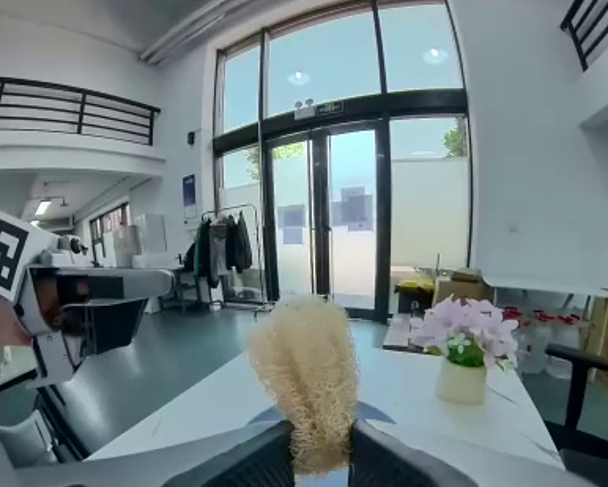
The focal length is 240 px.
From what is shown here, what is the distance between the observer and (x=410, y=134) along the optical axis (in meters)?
2.55

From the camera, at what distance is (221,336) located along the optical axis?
2490mm

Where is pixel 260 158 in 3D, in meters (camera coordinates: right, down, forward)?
(-0.593, -1.175, 3.308)

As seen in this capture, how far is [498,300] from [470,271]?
0.39 meters

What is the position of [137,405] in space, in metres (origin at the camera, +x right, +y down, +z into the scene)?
(-1.250, 1.087, 1.278)

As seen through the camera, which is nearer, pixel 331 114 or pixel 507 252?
pixel 507 252

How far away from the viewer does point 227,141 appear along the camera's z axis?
139.36 inches

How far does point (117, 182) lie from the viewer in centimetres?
421.4

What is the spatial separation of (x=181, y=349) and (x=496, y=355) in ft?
8.79

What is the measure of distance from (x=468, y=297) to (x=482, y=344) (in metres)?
1.85

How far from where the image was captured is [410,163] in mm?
2551

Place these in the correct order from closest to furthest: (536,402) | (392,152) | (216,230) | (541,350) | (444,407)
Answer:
(444,407), (536,402), (541,350), (392,152), (216,230)

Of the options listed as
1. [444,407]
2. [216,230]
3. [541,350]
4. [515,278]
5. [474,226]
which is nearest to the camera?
[444,407]

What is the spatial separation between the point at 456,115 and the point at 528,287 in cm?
199.6

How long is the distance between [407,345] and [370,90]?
9.381 ft

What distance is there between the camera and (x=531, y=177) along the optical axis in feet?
5.64

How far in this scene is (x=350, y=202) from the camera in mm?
2835

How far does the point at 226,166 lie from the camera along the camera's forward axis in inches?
144.82

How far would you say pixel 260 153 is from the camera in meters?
3.29

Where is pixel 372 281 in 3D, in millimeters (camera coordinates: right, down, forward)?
(812, 431, 2718)

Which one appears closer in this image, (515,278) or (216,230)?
(515,278)

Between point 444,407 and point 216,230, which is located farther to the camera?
point 216,230

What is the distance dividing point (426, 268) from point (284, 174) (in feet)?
7.03
